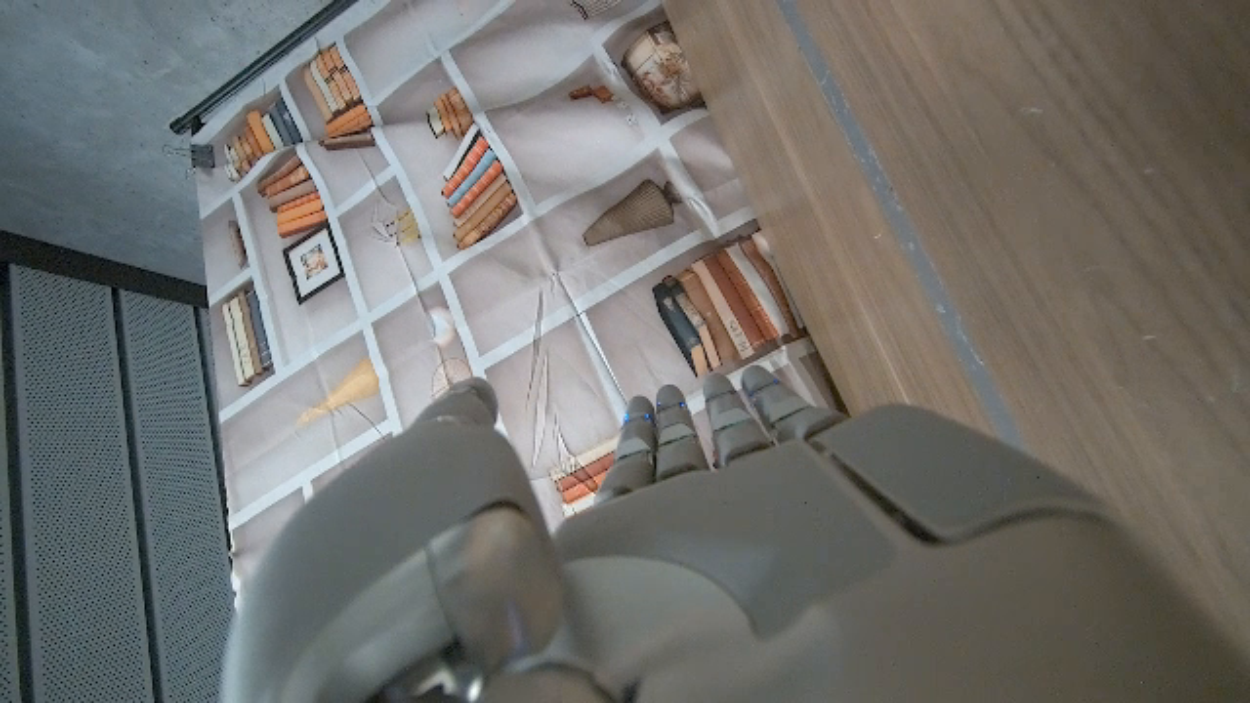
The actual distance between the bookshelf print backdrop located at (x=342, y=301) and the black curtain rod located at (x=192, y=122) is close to 23.3 in.
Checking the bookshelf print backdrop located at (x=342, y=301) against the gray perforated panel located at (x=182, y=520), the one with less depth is the bookshelf print backdrop.
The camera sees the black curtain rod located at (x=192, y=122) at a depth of 34.4 in.
